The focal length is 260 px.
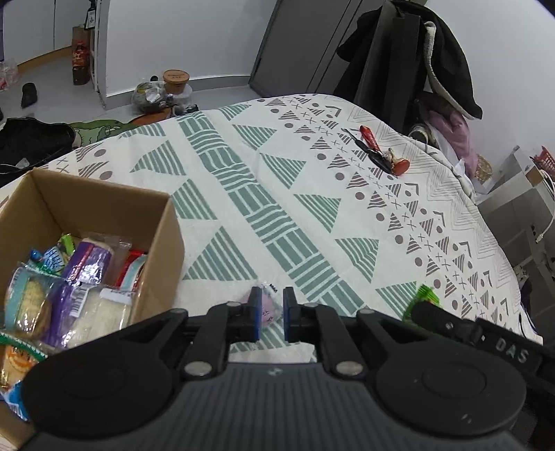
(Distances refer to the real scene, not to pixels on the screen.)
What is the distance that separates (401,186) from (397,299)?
245 mm

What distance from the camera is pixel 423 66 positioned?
0.552 metres

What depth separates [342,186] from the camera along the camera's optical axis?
0.395 metres

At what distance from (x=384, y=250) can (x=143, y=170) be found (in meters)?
0.342

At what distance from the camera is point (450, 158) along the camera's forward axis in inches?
22.87

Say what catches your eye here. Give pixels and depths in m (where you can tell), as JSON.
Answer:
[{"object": "thin pink snack packet", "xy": [268, 305]}, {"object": "cardboard box", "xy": [163, 229], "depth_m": 0.156}]

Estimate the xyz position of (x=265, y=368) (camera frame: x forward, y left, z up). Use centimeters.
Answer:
(6.1, 0.2, -3.6)

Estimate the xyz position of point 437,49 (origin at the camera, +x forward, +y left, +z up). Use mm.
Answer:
(478, -459, 512)

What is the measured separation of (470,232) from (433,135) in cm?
33.4

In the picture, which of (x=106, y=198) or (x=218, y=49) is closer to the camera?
(x=106, y=198)

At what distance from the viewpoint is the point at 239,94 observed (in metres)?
1.405

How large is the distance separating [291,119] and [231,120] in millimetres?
125

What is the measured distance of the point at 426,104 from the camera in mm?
670

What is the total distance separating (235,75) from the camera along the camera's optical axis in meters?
1.381

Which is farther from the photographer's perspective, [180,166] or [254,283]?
[180,166]

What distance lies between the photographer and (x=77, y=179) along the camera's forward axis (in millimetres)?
157

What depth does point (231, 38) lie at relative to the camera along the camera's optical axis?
1.132 meters

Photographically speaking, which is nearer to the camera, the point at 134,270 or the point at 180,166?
the point at 134,270
